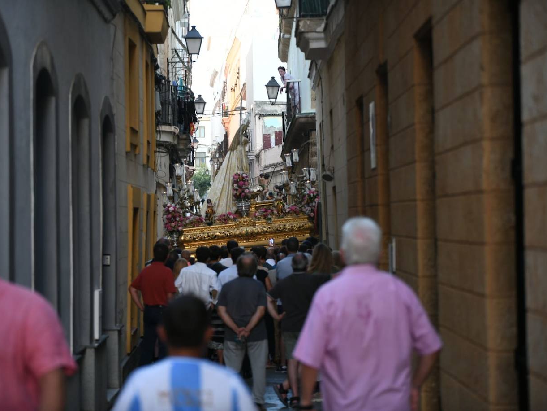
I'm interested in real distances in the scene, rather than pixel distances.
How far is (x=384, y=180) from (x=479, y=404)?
482 centimetres

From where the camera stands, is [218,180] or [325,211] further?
[218,180]

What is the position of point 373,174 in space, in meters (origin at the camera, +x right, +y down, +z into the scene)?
(1.21, -0.38, 11.27)

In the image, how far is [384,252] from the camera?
10927 mm

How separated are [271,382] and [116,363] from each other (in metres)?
2.24

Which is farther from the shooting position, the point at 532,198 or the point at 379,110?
the point at 379,110

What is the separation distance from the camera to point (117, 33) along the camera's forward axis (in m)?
13.0

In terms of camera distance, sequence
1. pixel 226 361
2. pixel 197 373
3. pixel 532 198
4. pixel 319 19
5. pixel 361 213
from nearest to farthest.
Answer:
pixel 197 373
pixel 532 198
pixel 226 361
pixel 361 213
pixel 319 19

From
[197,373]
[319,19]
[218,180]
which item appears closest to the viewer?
[197,373]

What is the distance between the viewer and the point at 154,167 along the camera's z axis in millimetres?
19256

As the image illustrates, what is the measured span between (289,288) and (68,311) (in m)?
2.27

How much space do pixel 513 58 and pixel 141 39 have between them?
11.3 meters

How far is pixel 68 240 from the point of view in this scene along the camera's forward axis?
939cm

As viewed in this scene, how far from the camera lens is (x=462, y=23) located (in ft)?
21.2

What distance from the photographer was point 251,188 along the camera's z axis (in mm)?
25685

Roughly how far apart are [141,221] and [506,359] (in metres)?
10.9

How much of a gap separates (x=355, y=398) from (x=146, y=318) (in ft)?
24.2

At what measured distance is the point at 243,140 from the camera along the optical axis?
3200cm

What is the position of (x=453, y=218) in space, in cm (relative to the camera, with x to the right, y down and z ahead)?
(133, 10, 688)

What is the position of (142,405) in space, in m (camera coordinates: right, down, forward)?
(-0.46, 0.70, 3.27)

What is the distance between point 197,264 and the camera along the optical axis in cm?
1189

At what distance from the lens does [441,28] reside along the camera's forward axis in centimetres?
713

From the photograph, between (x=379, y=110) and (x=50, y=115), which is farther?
(x=379, y=110)
